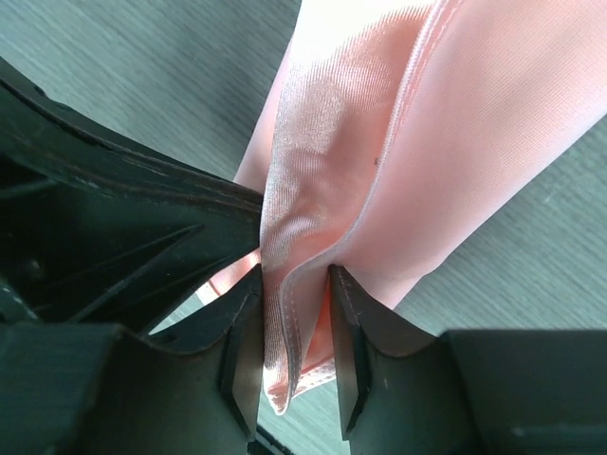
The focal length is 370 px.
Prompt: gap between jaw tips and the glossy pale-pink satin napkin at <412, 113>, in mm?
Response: Around 77 mm to the glossy pale-pink satin napkin at <412, 113>.

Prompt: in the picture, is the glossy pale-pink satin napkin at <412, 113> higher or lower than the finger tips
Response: In the picture, the glossy pale-pink satin napkin at <412, 113> appears higher than the finger tips.

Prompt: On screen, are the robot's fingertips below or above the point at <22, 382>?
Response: In the picture, the robot's fingertips are above the point at <22, 382>.

